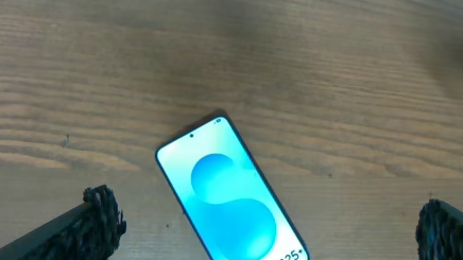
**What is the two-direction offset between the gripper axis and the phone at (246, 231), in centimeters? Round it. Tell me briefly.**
It's 2 centimeters to the left and 17 centimeters down.

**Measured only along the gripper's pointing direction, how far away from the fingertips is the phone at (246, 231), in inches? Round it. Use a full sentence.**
The approach-axis offset between the TCP and the phone at (246, 231) is 6 inches.

